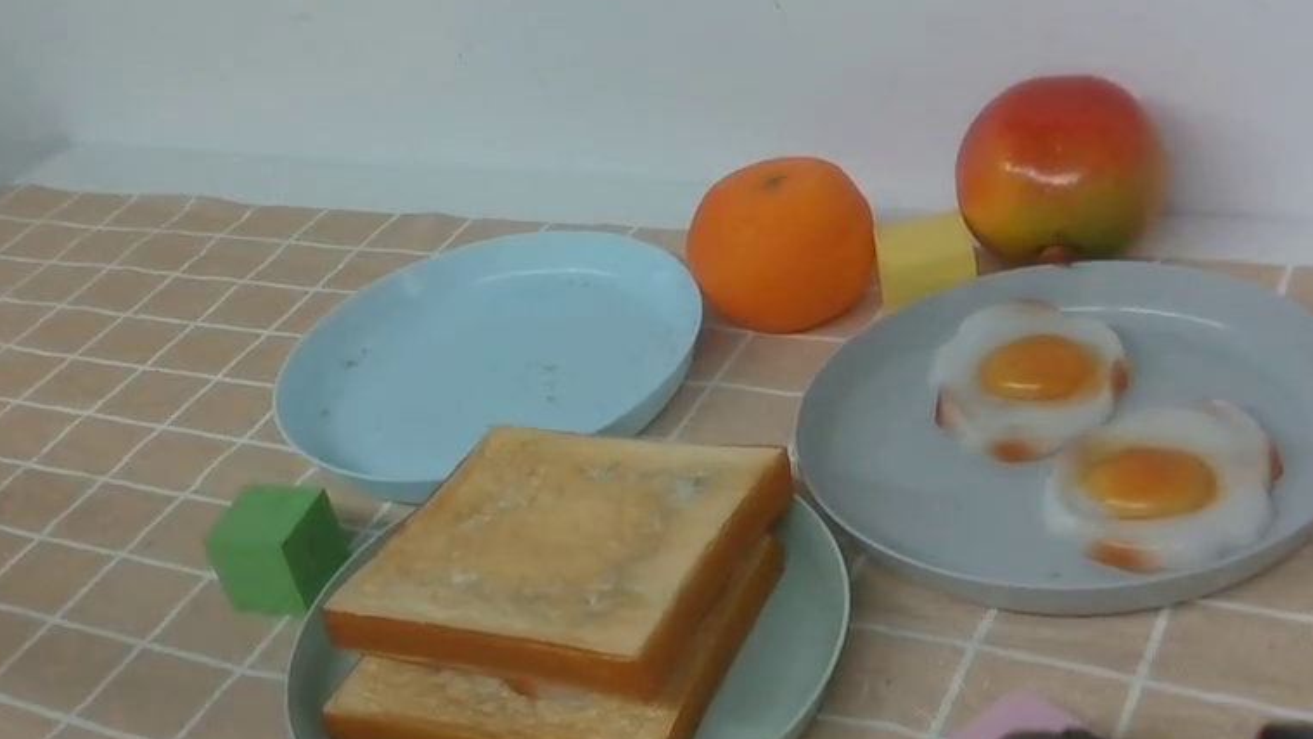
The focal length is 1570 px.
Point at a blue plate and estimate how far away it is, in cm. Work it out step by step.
Location: (530, 331)
Opposite edges: (277, 425), (698, 293)
Apparent size = sqrt((698 - 277)^2 + (425 - 293)^2) = 441 px
Actual size ≈ 18.6 cm
Distance from the camera = focal length * actual size / apparent size = 1570 * 18.6 / 441 = 66.2 cm
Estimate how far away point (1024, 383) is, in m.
0.565
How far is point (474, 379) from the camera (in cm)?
67.8
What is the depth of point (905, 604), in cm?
50.6
